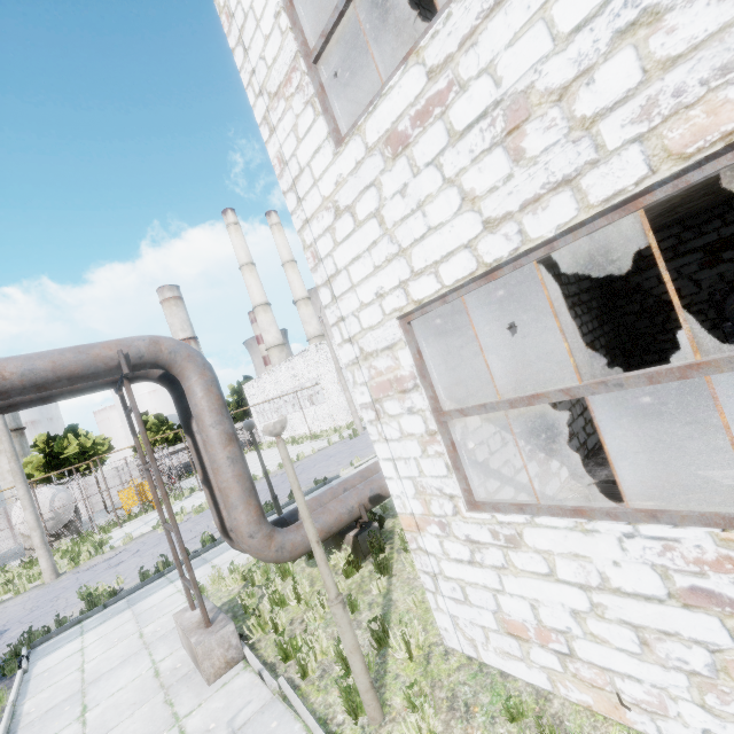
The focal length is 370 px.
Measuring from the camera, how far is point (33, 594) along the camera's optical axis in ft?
46.0

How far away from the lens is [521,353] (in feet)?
22.3

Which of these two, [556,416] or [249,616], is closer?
[249,616]

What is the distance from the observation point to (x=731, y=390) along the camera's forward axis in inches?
325

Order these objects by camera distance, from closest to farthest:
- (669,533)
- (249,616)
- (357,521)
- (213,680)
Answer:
1. (669,533)
2. (213,680)
3. (249,616)
4. (357,521)

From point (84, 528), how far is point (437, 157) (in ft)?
121

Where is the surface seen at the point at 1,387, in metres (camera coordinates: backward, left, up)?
(-4.82, 4.80, -0.26)

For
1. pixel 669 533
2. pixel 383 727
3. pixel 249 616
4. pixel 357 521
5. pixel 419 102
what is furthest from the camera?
pixel 357 521

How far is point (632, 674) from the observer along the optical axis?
289cm

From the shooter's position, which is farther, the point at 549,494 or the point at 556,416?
the point at 556,416

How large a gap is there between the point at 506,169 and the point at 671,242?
9341 millimetres

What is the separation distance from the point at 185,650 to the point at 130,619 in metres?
3.29

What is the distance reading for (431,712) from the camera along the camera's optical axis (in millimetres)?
3518

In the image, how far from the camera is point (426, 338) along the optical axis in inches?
207

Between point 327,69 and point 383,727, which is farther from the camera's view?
point 327,69

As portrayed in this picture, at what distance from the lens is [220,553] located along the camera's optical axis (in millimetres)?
11000

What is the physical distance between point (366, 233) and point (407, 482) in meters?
2.83

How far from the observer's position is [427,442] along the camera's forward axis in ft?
12.8

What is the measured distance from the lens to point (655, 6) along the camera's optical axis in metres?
1.93

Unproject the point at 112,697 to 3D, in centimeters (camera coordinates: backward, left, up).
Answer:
(-588, 407, -530)

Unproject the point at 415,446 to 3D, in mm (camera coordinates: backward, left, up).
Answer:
(-4062, -540, -882)

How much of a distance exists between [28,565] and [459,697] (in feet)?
81.2

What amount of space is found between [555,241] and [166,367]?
6.00 m
